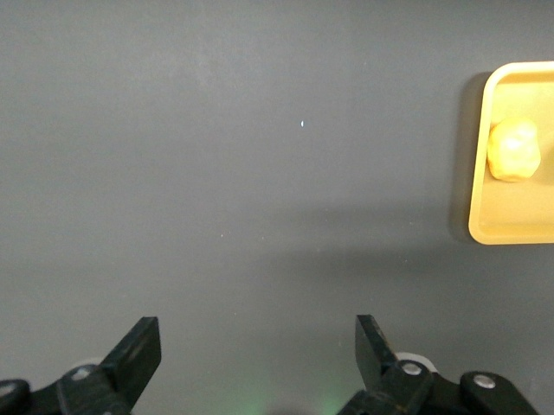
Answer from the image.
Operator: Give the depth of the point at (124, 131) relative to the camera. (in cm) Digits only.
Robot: 51.2
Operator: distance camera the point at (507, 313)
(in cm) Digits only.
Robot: 58.2
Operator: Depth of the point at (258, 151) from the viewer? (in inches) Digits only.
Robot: 20.3
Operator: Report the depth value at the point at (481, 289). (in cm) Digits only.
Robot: 57.1
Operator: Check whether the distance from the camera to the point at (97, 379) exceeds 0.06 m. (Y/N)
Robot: Y
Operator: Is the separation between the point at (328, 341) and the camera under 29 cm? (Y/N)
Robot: N
